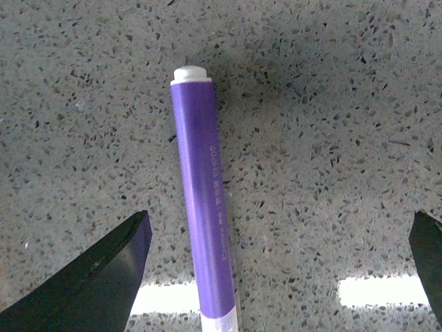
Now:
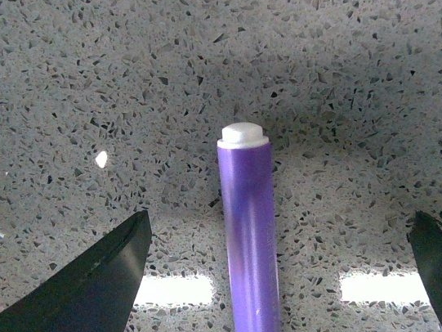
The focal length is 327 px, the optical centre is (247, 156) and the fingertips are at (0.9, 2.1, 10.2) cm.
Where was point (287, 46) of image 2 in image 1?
[226, 6]
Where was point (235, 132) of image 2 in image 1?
[183, 70]
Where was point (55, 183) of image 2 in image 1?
[41, 127]
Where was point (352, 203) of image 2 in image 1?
[284, 134]
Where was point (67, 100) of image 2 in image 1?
[51, 56]
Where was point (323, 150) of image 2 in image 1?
[258, 90]
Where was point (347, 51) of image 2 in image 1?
[273, 9]
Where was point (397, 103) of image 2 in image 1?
[315, 50]
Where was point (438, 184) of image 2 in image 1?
[352, 116]
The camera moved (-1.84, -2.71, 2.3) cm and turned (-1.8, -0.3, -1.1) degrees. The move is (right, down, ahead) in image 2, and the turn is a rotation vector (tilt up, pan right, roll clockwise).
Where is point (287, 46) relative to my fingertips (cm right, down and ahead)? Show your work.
Match in image 1: (226, 6)
Lens distortion: small
Corrected for the turn = (226, 6) rotated by (1.8, 0.3, 1.1) degrees = (230, -7)
Parallax in x = 230 - 287 = -57 px
Pixels from centre = 230 - 247 = -17 px
Depth = (focal length × move right - pixels from centre × move ahead) / parallax = (327 × (-1.84) - (-17) × 2.3) / (-57) = (-601.68 - (-39.1)) / (-57) = -562.58 / (-57) = 9.9 cm
Right of the camera = (x - centre x) × depth / focal length = (287 - 247) × 9.9 / 327 = 1.2 cm
Down from the camera = (y - centre y) × depth / focal length = (46 - 156) × 9.9 / 327 = -3.3 cm
From the fingertips = (right, down, depth) - fingertips = (1.2, -3.3, 9.9) - (0.9, 2.1, 10.2) = (0.3, -5.4, -0.3) cm
Is that point where the fingertips would close? no
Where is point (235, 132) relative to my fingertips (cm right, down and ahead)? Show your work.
Match in image 1: (183, 70)
Lens distortion: small
Corrected for the turn = (183, 70) rotated by (1.8, 0.3, 1.1) degrees = (186, 58)
Parallax in y = 58 - 132 = -74 px
Pixels from centre = 58 - 156 = -98 px
Depth = (focal length × move down - pixels from centre × move ahead) / parallax = (327 × (-2.71) - (-98) × 2.3) / (-74) = (-886.17 - (-225.4)) / (-74) = -660.77 / (-74) = 8.9 cm
Right of the camera = (x - centre x) × depth / focal length = (235 - 247) × 8.9 / 327 = -0.3 cm
Down from the camera = (y - centre y) × depth / focal length = (132 - 156) × 8.9 / 327 = -0.7 cm
From the fingertips = (right, down, depth) - fingertips = (-0.3, -0.7, 8.9) - (0.9, 2.1, 10.2) = (-1.2, -2.8, -1.3) cm
Is that point where the fingertips would close? no
